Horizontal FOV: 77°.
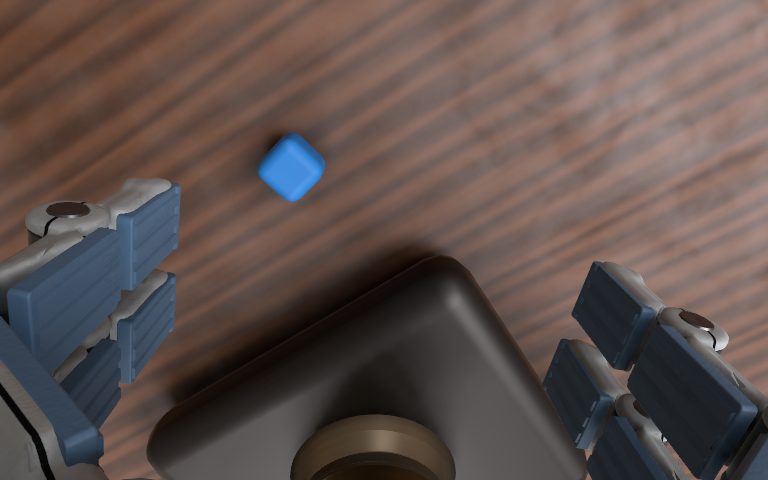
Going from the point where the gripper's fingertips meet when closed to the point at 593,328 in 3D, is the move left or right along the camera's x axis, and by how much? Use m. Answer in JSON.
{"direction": "right", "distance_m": 0.061}

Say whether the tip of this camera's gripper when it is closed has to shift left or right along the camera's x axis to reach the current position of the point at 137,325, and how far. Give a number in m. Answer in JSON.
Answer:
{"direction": "left", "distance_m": 0.060}

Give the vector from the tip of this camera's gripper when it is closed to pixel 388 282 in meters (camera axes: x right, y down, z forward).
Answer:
(0.004, 0.007, 0.117)

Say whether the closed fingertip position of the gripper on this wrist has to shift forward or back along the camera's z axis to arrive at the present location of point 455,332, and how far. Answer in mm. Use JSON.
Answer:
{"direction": "forward", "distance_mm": 96}

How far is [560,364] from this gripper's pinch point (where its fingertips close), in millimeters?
62

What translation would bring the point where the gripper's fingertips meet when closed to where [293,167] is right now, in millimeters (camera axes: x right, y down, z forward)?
(-41, -51, 81)

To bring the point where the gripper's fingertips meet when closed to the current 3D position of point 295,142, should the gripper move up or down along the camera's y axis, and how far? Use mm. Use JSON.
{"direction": "up", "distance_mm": 62}

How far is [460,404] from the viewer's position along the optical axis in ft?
0.860

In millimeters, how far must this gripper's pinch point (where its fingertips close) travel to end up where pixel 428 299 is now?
96

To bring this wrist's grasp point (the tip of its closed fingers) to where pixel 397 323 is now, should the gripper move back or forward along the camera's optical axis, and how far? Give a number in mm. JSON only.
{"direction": "forward", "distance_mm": 95}

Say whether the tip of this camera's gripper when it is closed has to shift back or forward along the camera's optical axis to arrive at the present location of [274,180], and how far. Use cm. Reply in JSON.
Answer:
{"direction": "forward", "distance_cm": 8.4}

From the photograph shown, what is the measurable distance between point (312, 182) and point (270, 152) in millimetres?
24

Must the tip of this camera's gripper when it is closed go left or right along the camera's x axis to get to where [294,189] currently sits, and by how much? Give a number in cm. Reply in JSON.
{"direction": "left", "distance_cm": 4.2}

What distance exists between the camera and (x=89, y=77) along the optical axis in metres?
0.233

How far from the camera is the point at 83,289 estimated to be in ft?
0.302

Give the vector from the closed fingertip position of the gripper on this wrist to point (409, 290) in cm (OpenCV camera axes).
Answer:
(1.4, 0.9, 9.8)

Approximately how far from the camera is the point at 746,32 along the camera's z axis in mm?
234

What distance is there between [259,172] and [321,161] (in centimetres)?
3.0

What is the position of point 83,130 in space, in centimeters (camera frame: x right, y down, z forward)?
(-15.0, -5.5, 24.3)

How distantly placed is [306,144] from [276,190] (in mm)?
27
